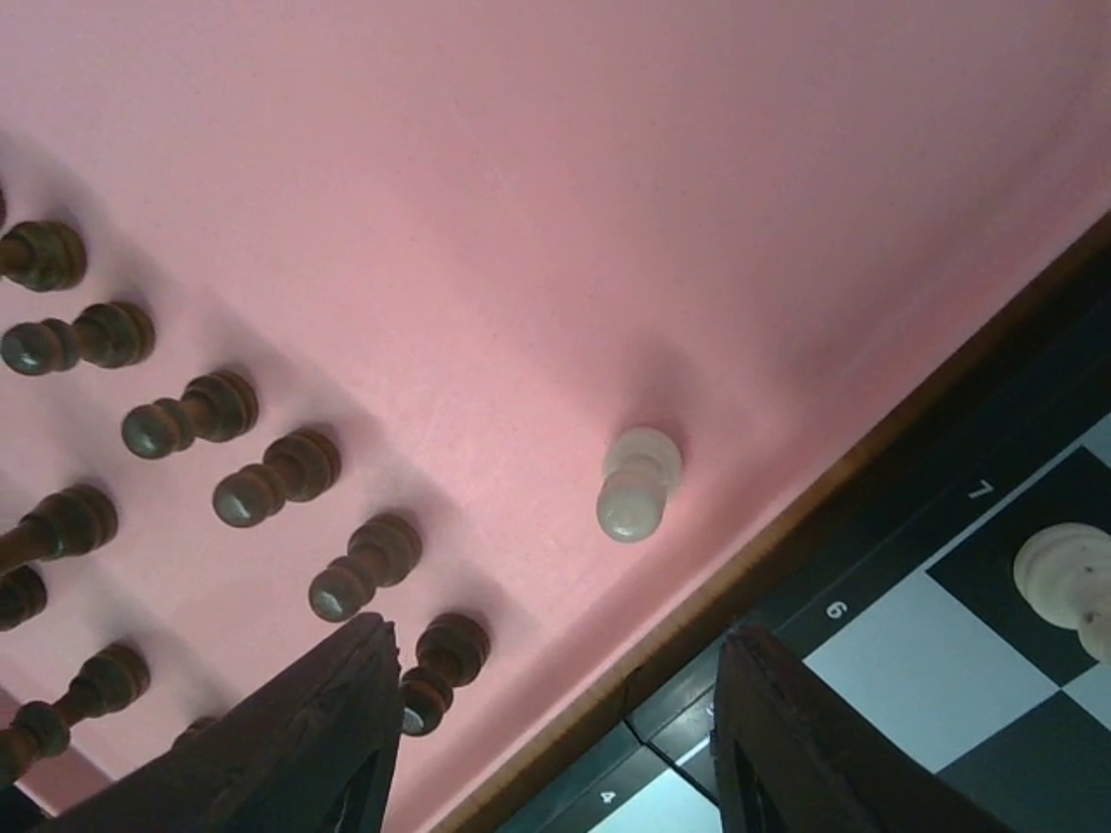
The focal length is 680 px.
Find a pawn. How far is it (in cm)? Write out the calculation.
Pixel: (453, 649)
Opposite edges: (406, 733), (470, 618)
Size in the image = √((470 - 406)² + (733 - 618)²) = 132 px
True size ≈ 2.8 cm
Depth = focal length · true size / size in the image = 680 · 2.8 / 132 = 14.4 cm
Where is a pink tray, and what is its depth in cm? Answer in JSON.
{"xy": [492, 235], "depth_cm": 13.2}
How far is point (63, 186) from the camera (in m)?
0.150
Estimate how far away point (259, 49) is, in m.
0.133
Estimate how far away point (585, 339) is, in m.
0.133
